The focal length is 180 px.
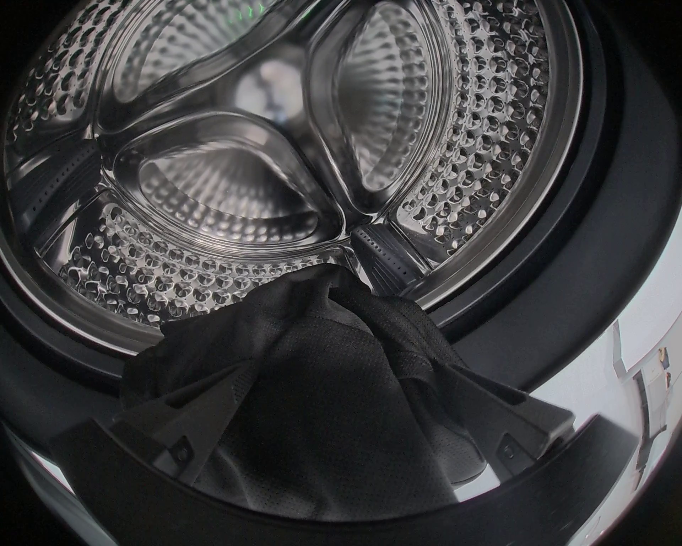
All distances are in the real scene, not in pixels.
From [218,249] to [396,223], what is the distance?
301 millimetres

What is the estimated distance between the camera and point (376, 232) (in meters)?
0.289

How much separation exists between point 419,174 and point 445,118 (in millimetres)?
102

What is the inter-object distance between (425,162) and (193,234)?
0.390m

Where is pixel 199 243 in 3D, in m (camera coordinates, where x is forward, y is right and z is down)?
(0.251, -0.227, -0.047)

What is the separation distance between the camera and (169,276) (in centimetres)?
19.1

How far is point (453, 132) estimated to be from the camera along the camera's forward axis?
20.3cm

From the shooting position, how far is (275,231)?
299 millimetres

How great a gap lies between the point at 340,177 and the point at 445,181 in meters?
0.153

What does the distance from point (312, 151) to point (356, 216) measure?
5.27 inches

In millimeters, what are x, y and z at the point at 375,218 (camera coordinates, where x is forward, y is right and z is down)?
(323, 65, -98)

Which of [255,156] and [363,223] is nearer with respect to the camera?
[255,156]

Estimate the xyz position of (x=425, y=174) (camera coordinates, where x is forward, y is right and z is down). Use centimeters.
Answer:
(25.8, 13.5, -15.7)

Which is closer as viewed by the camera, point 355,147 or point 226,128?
point 226,128

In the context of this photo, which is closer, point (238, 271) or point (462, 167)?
point (462, 167)

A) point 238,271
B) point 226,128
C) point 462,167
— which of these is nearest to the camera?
point 226,128

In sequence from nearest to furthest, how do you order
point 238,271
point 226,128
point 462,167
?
point 226,128, point 462,167, point 238,271

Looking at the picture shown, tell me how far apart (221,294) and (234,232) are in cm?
10.7

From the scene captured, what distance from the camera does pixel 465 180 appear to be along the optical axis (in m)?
0.196

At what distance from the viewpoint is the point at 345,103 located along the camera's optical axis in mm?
185

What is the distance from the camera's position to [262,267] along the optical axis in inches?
11.47

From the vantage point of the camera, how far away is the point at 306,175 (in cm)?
23.6

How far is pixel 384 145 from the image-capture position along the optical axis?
0.251 meters
